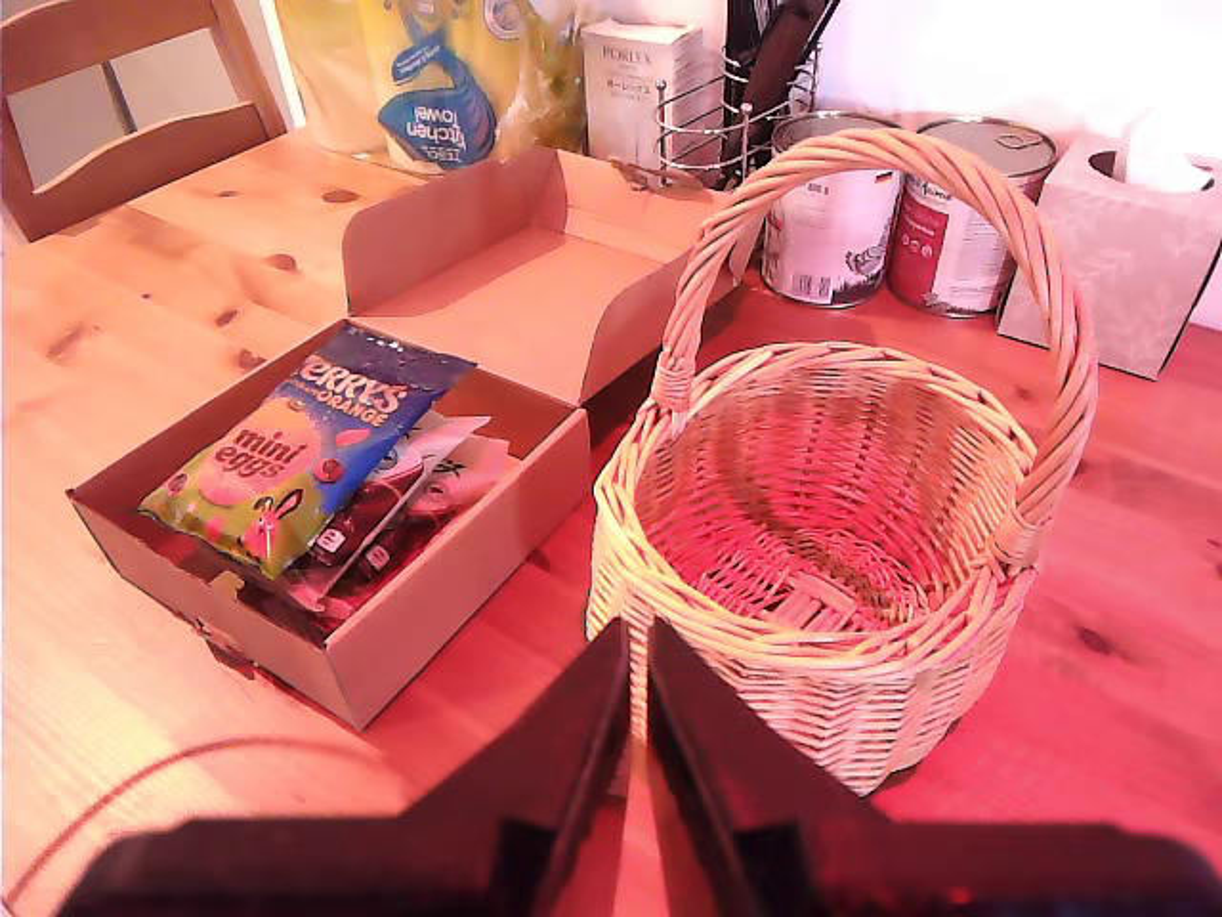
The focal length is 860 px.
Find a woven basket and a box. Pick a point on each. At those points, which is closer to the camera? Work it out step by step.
Woven basket: pixel (829, 511), depth ≈ 48.7 cm
Box: pixel (537, 268), depth ≈ 64.2 cm
Compare the depths: 48.7 < 64.2
Answer: woven basket
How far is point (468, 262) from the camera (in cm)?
64.7
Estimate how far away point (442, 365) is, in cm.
48.2
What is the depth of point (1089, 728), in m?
0.408
